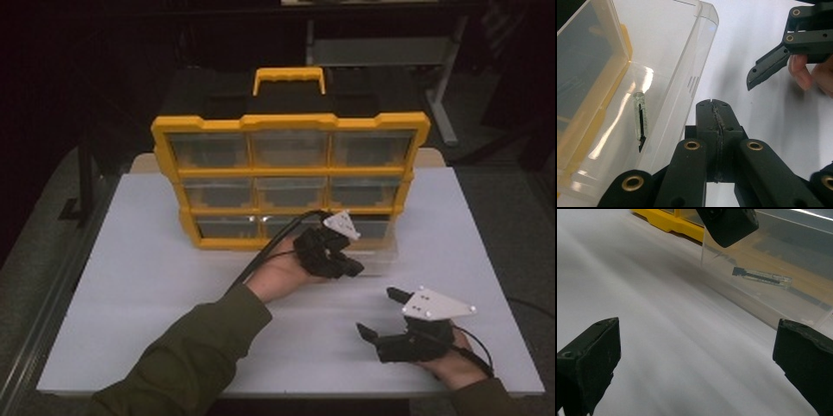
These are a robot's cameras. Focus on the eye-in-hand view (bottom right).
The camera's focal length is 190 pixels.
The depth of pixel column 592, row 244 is 0.27 m.
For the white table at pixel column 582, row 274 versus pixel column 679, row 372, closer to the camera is pixel column 679, row 372.
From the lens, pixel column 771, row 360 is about 0.15 m away.
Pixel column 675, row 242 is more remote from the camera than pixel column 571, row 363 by 0.23 m.
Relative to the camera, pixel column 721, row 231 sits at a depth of 0.11 m.
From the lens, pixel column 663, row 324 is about 0.17 m away.
